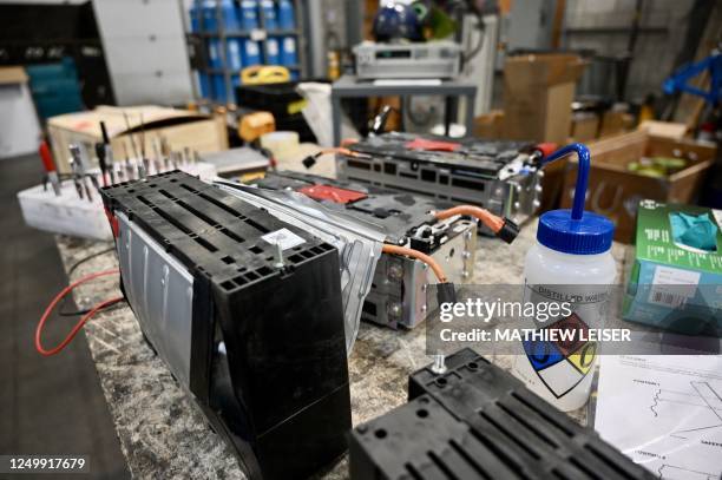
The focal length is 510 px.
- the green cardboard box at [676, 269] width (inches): 4.0
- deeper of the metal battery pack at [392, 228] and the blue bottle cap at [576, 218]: metal battery pack
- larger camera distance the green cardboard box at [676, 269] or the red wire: red wire
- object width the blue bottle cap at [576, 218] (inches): 2.3
